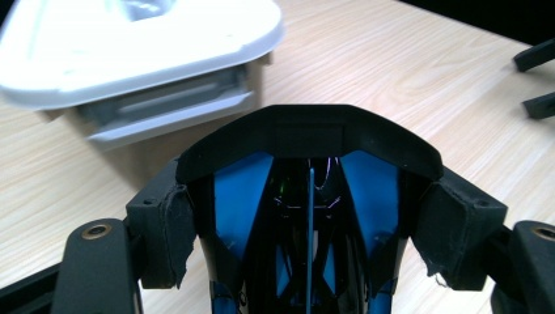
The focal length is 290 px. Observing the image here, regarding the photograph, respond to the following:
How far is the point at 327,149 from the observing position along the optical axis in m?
0.073

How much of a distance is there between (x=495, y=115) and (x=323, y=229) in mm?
326

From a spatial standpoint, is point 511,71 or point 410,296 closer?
point 410,296

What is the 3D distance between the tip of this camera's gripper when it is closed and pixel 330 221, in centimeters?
3.3

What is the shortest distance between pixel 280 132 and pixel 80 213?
24.8 cm

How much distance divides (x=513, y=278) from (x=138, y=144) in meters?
0.215

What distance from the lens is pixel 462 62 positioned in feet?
1.240

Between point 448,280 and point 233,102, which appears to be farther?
point 233,102

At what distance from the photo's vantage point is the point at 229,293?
0.280 feet

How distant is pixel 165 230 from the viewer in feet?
0.227

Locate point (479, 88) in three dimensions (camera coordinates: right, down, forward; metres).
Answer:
(0.244, -0.083, 0.340)

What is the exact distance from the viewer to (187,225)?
0.262 ft

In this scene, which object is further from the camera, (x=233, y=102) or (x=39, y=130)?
(x=39, y=130)

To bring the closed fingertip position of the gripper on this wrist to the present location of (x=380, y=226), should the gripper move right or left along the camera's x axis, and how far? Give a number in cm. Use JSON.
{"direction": "right", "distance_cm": 2.0}

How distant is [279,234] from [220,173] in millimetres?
25

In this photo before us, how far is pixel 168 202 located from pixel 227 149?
19 millimetres

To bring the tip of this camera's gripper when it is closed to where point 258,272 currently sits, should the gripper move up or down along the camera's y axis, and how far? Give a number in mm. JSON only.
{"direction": "down", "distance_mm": 27}

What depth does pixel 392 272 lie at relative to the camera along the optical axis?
84 millimetres

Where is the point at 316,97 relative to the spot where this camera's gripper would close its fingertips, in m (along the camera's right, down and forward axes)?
(0.036, -0.078, 0.224)

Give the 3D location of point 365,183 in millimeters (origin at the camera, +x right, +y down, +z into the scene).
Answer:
(25, 7, 80)

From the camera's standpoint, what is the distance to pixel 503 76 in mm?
354

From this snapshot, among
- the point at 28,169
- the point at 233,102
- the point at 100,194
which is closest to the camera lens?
the point at 233,102

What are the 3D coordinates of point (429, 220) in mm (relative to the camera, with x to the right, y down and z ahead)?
(43, 18, 80)

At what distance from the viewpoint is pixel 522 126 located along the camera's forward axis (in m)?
0.297

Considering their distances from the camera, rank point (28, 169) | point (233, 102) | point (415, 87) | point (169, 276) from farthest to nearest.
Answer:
point (415, 87)
point (28, 169)
point (233, 102)
point (169, 276)

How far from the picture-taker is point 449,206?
0.239 ft

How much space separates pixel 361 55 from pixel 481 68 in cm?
15.2
